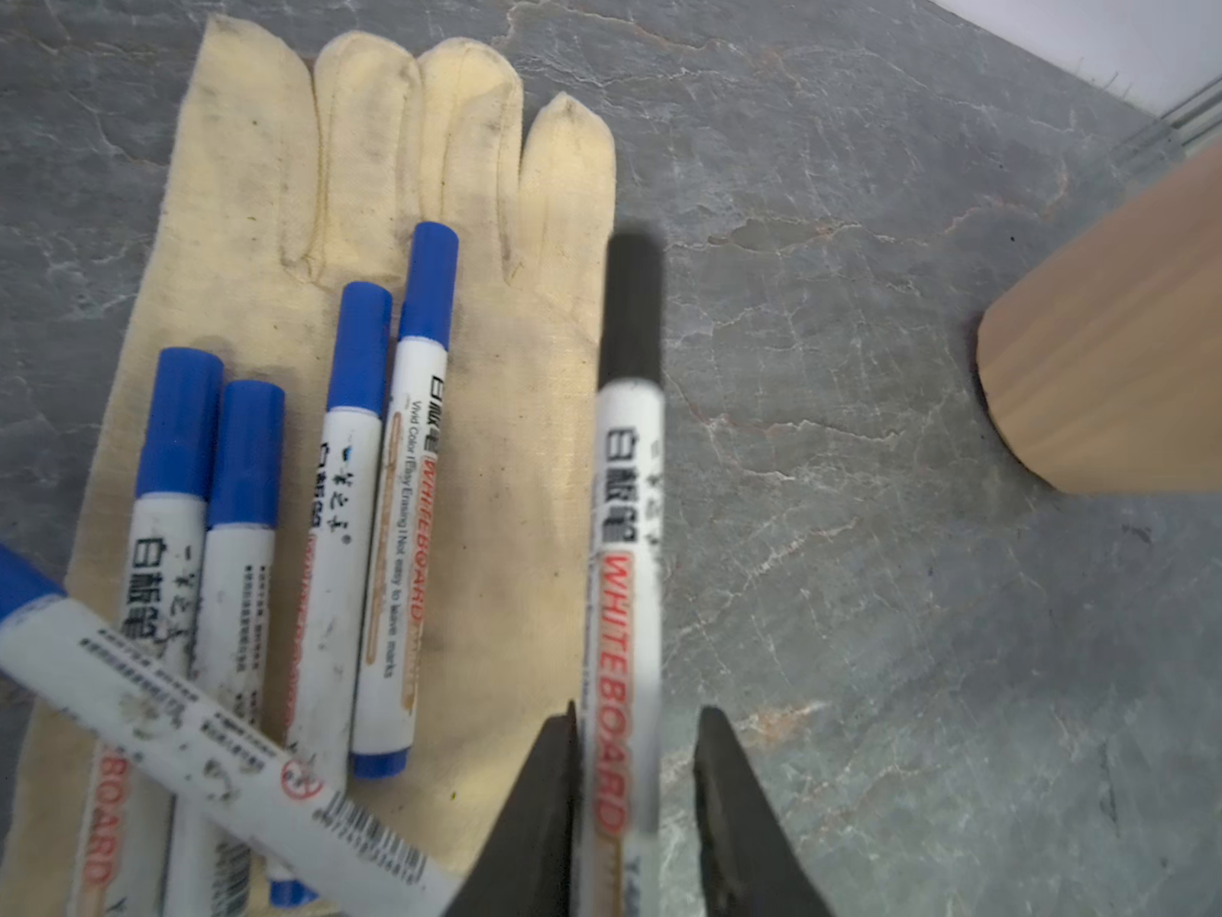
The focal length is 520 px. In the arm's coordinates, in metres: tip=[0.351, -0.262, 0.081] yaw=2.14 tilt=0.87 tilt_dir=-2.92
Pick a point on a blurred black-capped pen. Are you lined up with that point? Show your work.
Blurred black-capped pen: pixel (626, 516)
Where the gripper would land if it went straight down: (619, 750)
Gap right in the picture ≈ -0.009 m
Gap up in the picture ≈ 0.034 m
Picture right, in the arm's axes = (cos(yaw), sin(yaw)) = (cos(2.14), sin(2.14)) = (-0.539, 0.842)
Picture up, in the arm's axes = (-sin(yaw), cos(yaw)) = (-0.842, -0.539)
Move = gap right × picture right + gap up × picture up = -0.009 × (-0.539, 0.842) + 0.034 × (-0.842, -0.539) = (-0.024, -0.026) m
Target = tip + move = (0.351, -0.262) + (-0.024, -0.026) = (0.327, -0.288) m
Distance to move = √((-0.024)² + (-0.026)²) = 0.035 m
Lined up (within 0.02 m)? 0.035 ≥ 0.02, so no
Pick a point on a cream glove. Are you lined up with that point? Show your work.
Cream glove: pixel (500, 159)
Where the gripper would land if it went straight down: (619, 750)
Gap right in the picture ≈ -0.025 m
Gap up in the picture ≈ 0.167 m
Picture right, in the arm's axes = (cos(yaw), sin(yaw)) = (cos(2.14), sin(2.14)) = (-0.539, 0.842)
Picture up, in the arm's axes = (-sin(yaw), cos(yaw)) = (-0.842, -0.539)
Move = gap right × picture right + gap up × picture up = -0.025 × (-0.539, 0.842) + 0.167 × (-0.842, -0.539) = (-0.127, -0.111) m
Target = tip + move = (0.351, -0.262) + (-0.127, -0.111) = (0.224, -0.373) m
Distance to move = √((-0.127)² + (-0.111)²) = 0.169 m
Lined up (within 0.02 m)? 0.169 ≥ 0.02, so no
